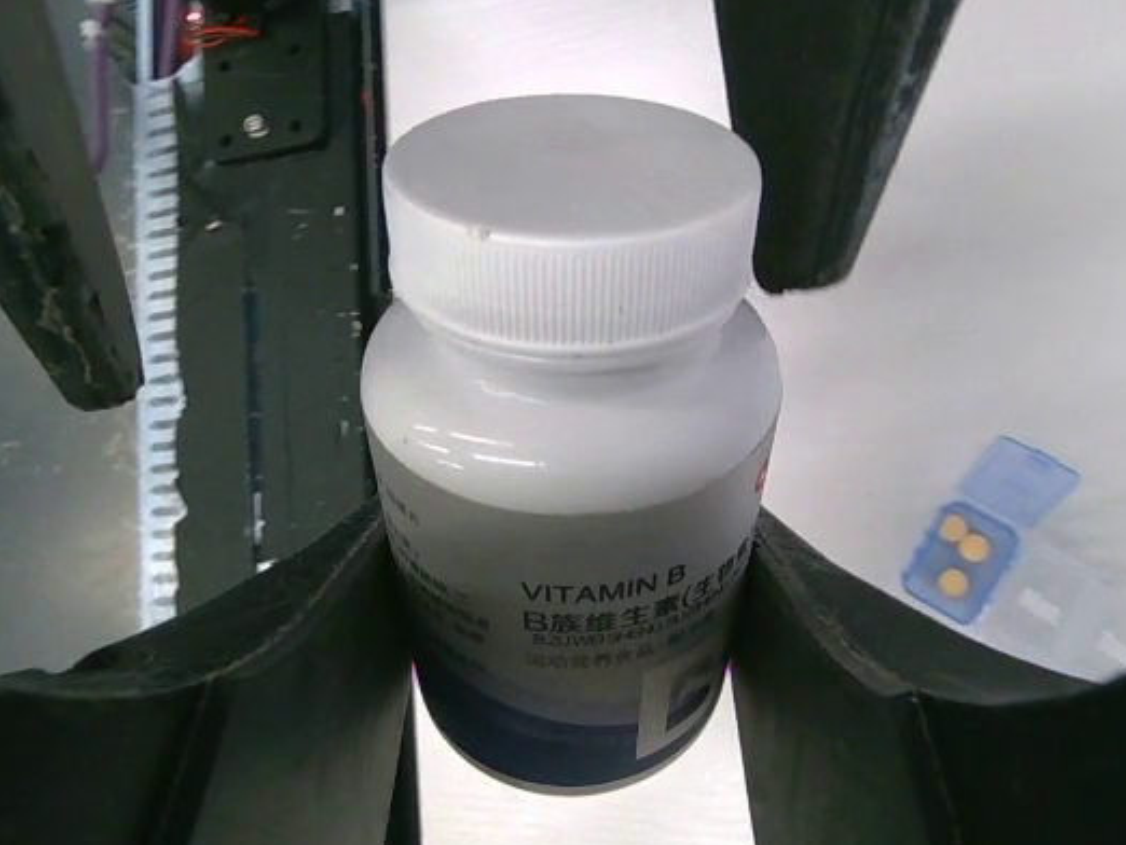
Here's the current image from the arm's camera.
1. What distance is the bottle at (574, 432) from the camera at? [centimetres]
roughly 8.4 cm
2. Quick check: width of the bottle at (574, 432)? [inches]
roughly 1.8 in
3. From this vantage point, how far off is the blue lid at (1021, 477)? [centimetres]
roughly 27.7 cm
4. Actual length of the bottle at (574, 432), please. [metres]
roughly 0.092 m
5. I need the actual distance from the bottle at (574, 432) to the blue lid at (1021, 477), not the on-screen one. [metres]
roughly 0.242 m
